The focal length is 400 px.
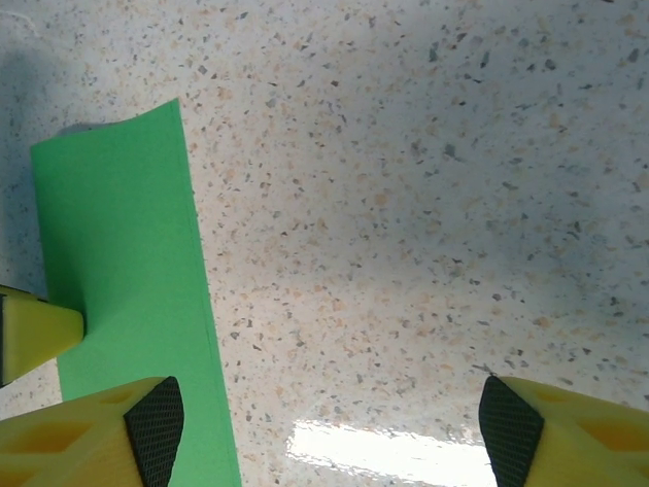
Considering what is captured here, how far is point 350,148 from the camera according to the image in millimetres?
142

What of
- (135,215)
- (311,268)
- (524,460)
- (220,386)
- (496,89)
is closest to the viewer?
(524,460)

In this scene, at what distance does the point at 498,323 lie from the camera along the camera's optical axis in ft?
0.400

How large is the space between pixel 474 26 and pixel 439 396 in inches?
4.60

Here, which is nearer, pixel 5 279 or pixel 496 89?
pixel 496 89

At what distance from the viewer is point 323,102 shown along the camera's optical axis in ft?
0.480

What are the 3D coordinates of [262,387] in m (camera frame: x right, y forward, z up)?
(-0.025, 0.163, -0.059)

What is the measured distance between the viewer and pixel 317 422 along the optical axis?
15.2 cm

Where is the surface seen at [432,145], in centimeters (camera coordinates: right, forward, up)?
(3.4, 12.9, 3.1)

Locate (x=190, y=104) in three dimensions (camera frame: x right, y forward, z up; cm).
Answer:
(-5.9, 17.6, 6.1)

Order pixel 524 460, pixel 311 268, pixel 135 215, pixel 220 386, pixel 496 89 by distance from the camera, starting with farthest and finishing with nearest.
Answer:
pixel 135 215 > pixel 220 386 > pixel 311 268 > pixel 496 89 > pixel 524 460

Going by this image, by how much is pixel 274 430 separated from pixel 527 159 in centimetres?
13.5

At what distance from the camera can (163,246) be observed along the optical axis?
18.6cm

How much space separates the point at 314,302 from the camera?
0.494ft

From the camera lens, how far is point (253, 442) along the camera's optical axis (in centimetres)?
16.6

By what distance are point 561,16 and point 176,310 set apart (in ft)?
0.586

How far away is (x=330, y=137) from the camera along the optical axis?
14.6 centimetres

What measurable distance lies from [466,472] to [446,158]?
0.101m

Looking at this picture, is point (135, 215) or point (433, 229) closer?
point (433, 229)

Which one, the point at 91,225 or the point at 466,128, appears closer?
the point at 466,128

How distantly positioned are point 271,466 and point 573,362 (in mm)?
119

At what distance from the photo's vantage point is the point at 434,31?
0.128 meters

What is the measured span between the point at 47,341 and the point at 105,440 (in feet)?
0.453
